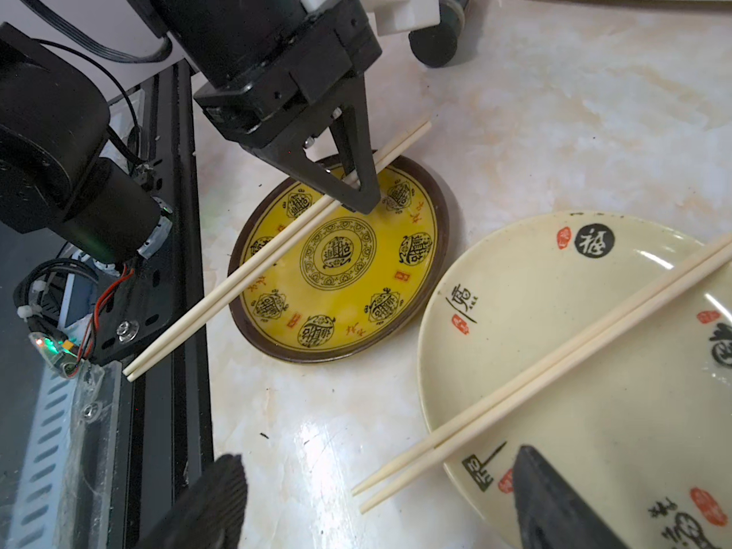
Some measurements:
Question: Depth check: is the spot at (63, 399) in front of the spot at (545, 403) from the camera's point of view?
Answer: No

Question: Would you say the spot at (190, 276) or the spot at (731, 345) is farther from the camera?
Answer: The spot at (190, 276)

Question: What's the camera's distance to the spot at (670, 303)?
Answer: 6.9in

